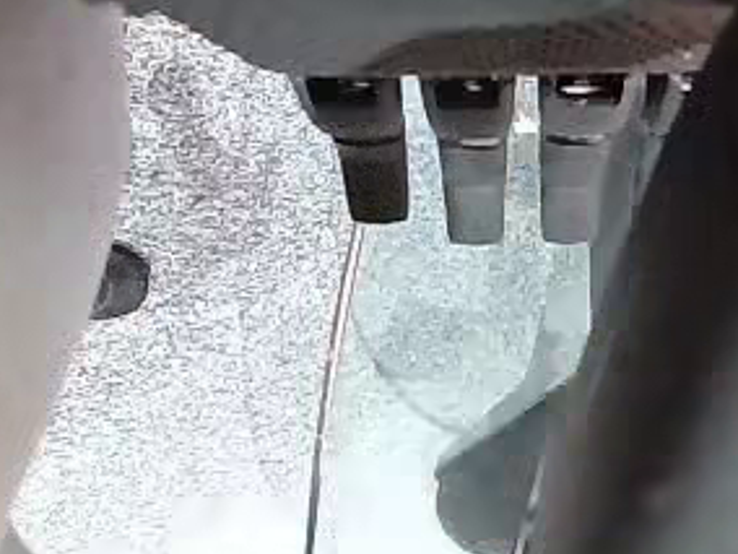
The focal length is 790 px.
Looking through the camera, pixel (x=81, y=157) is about 3.4in away.
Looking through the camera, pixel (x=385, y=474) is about 25.9in away.
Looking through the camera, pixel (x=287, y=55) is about 3.4in away.
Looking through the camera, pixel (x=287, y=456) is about 30.5in away.
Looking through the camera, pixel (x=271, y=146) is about 28.8in away.
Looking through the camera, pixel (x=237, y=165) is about 28.5in away.
